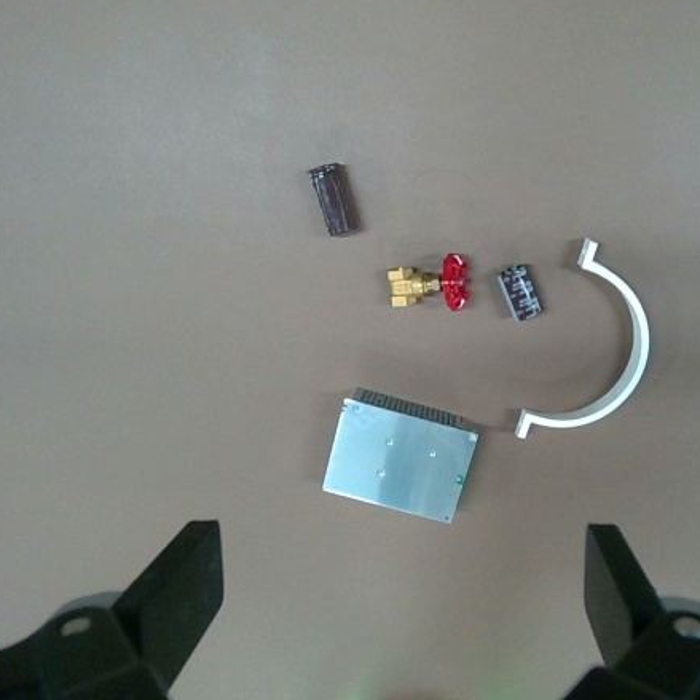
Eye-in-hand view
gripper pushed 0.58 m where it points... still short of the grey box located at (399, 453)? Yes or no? no
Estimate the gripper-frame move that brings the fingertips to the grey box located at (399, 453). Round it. left by 0.03 m, down by 0.10 m, forward by 0.41 m
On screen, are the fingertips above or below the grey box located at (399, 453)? below
